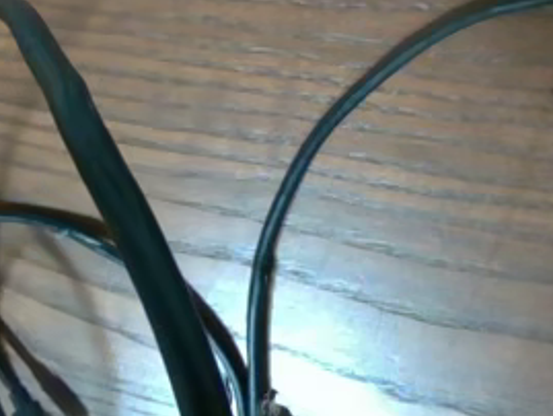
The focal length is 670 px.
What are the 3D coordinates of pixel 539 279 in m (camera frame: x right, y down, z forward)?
(0.070, 0.019, 0.182)

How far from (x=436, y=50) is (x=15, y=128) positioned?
13.5 centimetres

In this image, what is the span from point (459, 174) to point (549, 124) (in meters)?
0.025

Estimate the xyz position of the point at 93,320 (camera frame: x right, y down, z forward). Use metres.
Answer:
(-0.063, 0.038, 0.224)

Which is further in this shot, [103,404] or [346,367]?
[103,404]

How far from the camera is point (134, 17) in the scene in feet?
0.651

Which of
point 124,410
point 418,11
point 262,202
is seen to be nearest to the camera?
point 418,11

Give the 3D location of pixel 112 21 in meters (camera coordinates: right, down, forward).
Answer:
(-0.050, -0.056, 0.200)

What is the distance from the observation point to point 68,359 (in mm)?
230

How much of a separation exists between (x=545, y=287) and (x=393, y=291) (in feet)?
0.131

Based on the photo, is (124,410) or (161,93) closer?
(161,93)

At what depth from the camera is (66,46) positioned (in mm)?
206

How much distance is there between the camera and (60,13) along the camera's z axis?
204 millimetres

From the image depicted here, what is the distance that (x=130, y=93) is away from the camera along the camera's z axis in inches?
8.01

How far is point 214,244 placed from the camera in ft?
0.676

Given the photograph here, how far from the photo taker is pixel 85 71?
0.676 ft

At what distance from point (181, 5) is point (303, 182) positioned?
0.062 m

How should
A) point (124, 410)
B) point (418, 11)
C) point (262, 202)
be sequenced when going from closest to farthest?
point (418, 11) → point (262, 202) → point (124, 410)

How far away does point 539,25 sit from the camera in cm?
17.0

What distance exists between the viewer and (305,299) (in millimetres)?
201

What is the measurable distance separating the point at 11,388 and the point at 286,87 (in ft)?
0.492

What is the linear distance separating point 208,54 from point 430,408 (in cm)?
12.2
